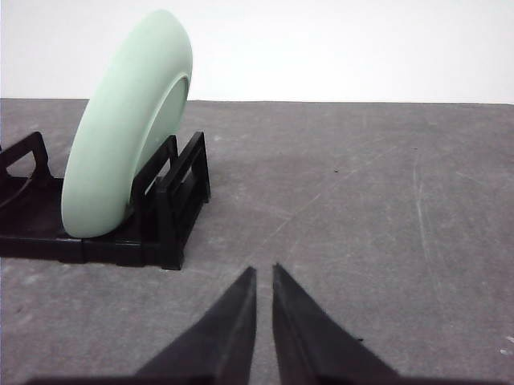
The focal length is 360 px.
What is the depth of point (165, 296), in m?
0.281
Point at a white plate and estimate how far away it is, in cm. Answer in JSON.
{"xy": [134, 108], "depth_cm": 23.1}
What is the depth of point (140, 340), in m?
0.247
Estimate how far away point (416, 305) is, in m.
0.272
